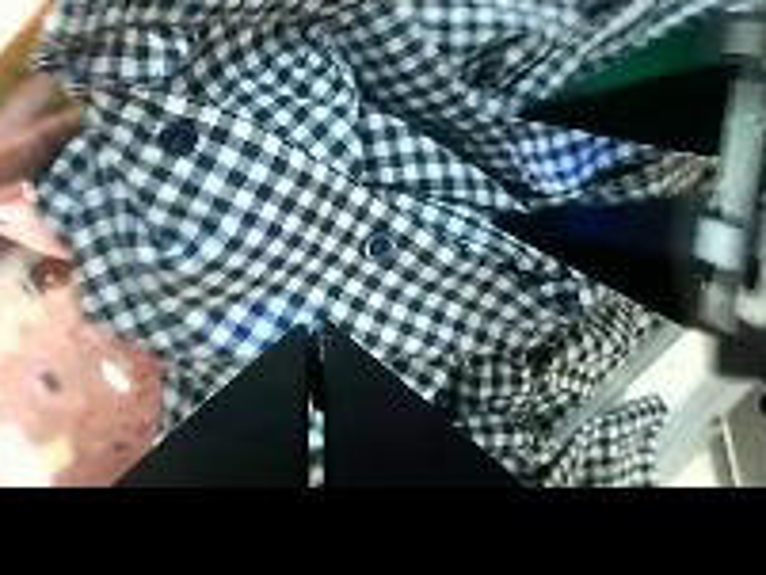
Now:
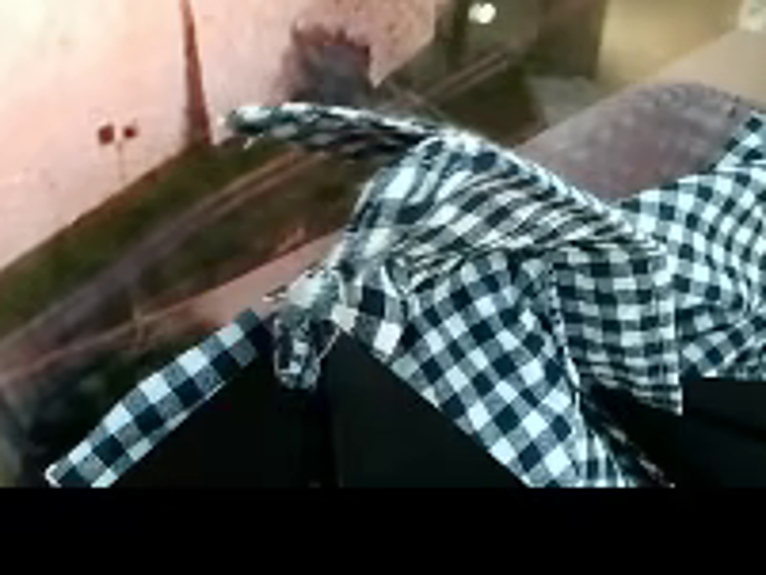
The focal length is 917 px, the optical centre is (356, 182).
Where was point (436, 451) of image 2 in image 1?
on the gripper
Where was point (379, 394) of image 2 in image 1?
on the gripper
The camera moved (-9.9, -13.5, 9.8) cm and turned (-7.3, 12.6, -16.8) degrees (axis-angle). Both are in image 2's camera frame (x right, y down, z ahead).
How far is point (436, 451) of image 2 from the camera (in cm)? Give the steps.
Match in image 1: it moves with the camera, so can't triangulate
Depth ≈ 10.7 cm
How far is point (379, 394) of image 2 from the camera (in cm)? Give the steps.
Match in image 1: it moves with the camera, so can't triangulate
Depth ≈ 12.4 cm
